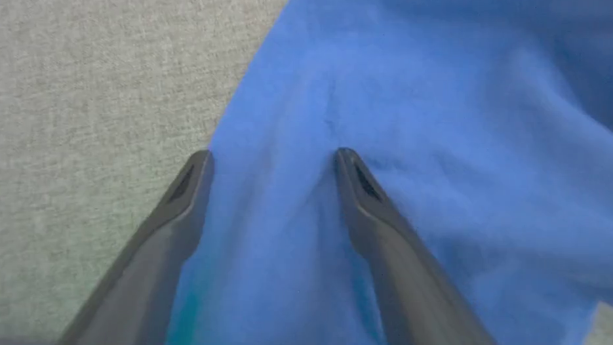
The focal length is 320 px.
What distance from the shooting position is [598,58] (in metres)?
0.11

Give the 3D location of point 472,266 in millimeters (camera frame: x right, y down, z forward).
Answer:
(46, 26, 100)

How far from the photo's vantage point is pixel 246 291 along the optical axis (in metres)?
0.09

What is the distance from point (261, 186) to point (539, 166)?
85 millimetres

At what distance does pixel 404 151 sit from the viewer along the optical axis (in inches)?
4.20

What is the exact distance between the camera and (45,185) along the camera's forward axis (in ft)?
0.32

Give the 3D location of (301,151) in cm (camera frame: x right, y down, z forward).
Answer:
(-0.2, -0.7, 10.2)

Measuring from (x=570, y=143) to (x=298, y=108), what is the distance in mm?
82

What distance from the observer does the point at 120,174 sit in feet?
0.33

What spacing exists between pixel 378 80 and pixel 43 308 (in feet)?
0.43

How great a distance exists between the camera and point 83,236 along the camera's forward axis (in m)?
0.10

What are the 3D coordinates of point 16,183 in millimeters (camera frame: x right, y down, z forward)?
(-100, 5, 98)

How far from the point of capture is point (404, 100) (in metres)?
0.11

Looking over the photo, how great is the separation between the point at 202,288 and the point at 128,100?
68 millimetres

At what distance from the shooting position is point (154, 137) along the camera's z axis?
103 millimetres

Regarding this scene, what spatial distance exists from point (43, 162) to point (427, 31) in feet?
0.47

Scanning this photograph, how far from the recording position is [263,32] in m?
0.11

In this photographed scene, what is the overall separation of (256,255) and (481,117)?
3.35 inches
